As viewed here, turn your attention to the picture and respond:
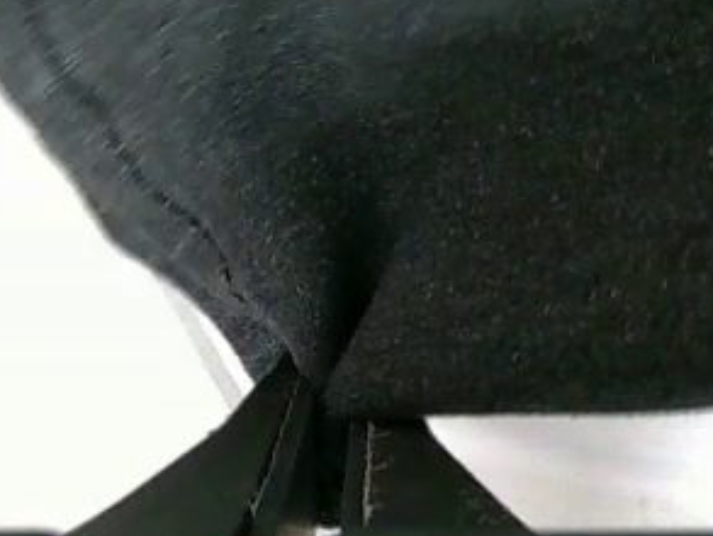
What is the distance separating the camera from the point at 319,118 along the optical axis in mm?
148

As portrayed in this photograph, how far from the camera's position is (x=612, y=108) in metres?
0.127

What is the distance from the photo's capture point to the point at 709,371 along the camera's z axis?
130mm

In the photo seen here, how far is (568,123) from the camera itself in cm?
13.0

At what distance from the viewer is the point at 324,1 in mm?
142

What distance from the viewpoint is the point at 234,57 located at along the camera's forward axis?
0.505ft

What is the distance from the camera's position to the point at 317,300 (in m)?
0.140

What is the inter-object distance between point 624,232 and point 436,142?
3.0cm

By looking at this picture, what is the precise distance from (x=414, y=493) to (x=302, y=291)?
0.188 feet

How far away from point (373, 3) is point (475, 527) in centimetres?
8.4

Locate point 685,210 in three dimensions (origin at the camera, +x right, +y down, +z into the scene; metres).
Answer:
(0.044, -0.008, 0.127)

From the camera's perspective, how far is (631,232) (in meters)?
0.130

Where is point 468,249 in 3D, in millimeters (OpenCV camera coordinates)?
(17, -3, 139)

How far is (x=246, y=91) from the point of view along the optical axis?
6.08 inches

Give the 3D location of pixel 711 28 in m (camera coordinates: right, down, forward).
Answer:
(0.045, -0.030, 0.118)
